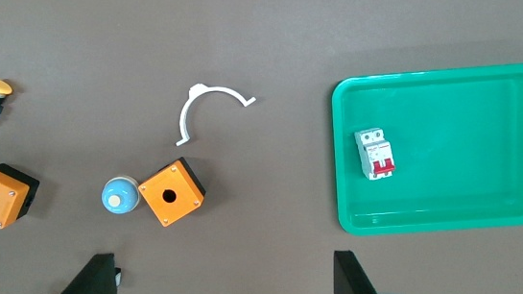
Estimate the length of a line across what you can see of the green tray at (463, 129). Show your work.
True span: about 26.4 cm
Edges: (435, 70), (446, 228)
Span in pixels = sqrt((446 - 435)^2 + (228 - 70)^2) = 158 px
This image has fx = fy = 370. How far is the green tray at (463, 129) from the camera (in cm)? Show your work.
Depth = focal length * true span / span in pixels = 370 * 26.4 / 158 = 61.8 cm
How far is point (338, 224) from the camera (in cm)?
64.6
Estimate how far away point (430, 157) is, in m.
0.623
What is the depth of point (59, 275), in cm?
67.7
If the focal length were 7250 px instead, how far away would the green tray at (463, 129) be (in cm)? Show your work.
Depth = focal length * true span / span in pixels = 7250 * 26.4 / 158 = 1211.4 cm
